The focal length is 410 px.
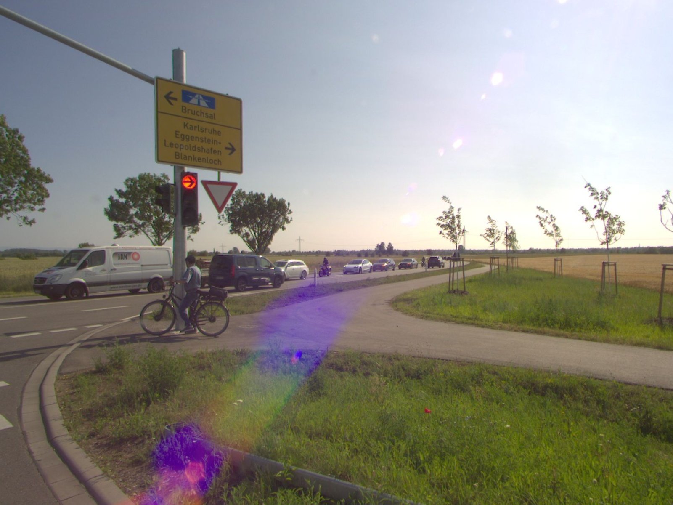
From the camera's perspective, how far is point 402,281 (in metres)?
29.7

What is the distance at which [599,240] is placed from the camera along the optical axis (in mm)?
21378

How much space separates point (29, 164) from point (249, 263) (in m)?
19.1

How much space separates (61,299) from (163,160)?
12.7 meters

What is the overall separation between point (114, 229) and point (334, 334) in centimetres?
3515

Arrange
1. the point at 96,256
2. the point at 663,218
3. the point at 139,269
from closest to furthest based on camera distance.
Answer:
the point at 663,218 < the point at 96,256 < the point at 139,269

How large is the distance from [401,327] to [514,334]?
2.77 meters

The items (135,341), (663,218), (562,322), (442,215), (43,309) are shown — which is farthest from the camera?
(442,215)

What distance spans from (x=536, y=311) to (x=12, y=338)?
14.2 metres

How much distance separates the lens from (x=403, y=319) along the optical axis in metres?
12.3

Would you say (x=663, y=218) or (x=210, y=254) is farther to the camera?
(x=210, y=254)

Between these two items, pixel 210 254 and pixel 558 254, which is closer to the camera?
pixel 210 254

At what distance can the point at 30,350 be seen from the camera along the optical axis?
285 inches

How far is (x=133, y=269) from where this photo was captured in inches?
783

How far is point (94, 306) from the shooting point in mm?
14552

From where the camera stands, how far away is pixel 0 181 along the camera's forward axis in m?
31.5

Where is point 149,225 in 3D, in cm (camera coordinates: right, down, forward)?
(-1672, -230, 3760)

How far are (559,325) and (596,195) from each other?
14.2m

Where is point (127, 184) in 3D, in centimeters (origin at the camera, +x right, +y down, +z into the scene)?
(-1812, -564, 3656)

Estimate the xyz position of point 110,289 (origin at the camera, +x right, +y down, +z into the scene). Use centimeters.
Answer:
(-1020, 161, 1899)

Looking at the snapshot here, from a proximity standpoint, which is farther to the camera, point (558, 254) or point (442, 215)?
point (558, 254)

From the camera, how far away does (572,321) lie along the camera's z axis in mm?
10672

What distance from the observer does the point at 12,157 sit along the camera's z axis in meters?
28.0
